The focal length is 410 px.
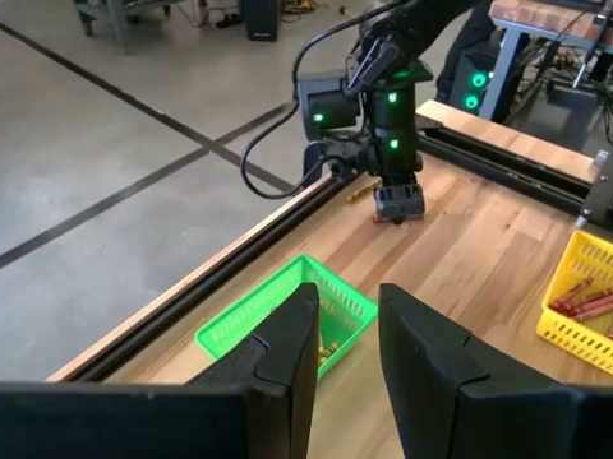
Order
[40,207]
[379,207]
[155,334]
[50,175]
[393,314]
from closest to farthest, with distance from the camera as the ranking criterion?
[393,314]
[155,334]
[379,207]
[40,207]
[50,175]

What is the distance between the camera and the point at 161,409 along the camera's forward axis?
0.112ft

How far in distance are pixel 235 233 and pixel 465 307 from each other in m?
1.393

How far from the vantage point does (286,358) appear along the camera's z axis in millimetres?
65

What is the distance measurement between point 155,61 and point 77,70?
0.539m

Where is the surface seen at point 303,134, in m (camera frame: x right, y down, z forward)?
(-0.017, -0.553, 2.412)

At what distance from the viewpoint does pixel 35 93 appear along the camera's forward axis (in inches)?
105.85

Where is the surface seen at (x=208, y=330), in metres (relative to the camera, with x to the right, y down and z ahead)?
(-0.093, 0.097, 0.396)

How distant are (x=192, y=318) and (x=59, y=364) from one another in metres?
1.140

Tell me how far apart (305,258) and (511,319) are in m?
0.251

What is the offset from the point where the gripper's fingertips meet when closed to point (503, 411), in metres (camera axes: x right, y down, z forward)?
(0.011, 0.002, -0.061)

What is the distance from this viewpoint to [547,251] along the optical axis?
0.555 metres

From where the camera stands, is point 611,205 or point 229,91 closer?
point 611,205

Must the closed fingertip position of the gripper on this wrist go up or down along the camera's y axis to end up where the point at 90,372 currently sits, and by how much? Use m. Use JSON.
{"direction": "down", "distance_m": 0.121}

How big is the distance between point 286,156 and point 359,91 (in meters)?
1.829

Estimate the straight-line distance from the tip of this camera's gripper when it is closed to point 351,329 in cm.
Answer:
35.3

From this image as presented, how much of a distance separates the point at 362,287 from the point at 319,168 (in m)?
0.252

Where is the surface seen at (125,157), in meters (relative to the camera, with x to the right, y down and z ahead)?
(-0.956, -0.382, 2.204)

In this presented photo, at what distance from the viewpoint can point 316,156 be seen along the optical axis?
0.673 meters

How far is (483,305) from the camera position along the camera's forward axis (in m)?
0.488

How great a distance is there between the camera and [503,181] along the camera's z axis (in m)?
0.657

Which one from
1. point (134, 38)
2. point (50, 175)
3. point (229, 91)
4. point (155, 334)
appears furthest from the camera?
point (134, 38)

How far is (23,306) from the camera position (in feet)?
4.906

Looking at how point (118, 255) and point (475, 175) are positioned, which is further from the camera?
point (118, 255)

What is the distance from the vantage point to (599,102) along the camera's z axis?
7.045 feet

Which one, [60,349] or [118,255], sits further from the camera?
[118,255]

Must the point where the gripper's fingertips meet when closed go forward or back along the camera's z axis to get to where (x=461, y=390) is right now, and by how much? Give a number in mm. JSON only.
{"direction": "back", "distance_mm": 52}
